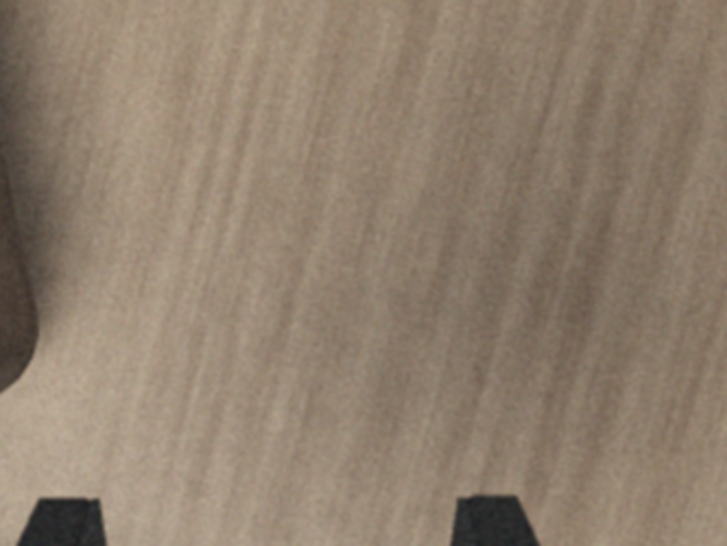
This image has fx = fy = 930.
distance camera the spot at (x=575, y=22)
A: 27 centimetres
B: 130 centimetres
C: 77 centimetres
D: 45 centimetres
A
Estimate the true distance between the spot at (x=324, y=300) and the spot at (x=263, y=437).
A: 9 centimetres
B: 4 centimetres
B
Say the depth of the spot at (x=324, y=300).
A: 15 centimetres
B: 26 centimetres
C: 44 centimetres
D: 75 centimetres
B
